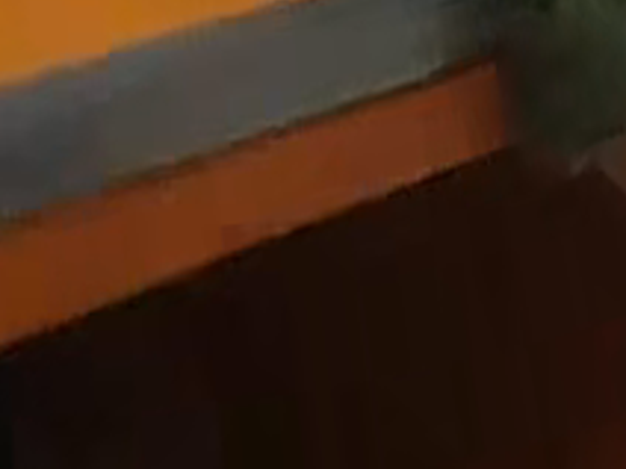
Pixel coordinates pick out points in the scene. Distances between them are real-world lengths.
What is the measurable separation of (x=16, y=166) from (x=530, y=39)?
14.7 cm

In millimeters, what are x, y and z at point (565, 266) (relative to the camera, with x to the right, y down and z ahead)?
(71, 9, 491)

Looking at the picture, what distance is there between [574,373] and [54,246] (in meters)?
0.187

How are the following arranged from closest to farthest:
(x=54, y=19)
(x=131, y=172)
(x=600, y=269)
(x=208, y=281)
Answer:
1. (x=131, y=172)
2. (x=208, y=281)
3. (x=600, y=269)
4. (x=54, y=19)

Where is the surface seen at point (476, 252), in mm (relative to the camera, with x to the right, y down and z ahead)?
(44, 5, 472)

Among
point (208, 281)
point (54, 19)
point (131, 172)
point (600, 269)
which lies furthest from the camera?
point (54, 19)

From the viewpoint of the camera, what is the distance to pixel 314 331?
1.567 feet

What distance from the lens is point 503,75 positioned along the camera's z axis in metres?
0.463

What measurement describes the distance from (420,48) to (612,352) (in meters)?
0.143

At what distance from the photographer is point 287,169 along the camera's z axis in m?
0.436

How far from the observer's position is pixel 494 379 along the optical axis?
515 millimetres

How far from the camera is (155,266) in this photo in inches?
16.62

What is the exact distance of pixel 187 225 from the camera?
1.385 ft

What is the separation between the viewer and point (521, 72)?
0.466 metres

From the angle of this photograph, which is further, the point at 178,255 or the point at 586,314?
the point at 586,314

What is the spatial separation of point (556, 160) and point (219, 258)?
0.098 m

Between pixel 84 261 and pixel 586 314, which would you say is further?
pixel 586 314

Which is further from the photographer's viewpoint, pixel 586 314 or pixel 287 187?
pixel 586 314

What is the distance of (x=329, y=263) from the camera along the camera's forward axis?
45.7 cm

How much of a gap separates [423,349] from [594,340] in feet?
0.195

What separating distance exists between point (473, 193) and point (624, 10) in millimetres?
71

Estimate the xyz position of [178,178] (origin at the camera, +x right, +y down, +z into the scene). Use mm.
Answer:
(-31, -13, 411)

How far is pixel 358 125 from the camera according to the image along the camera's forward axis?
0.443 m
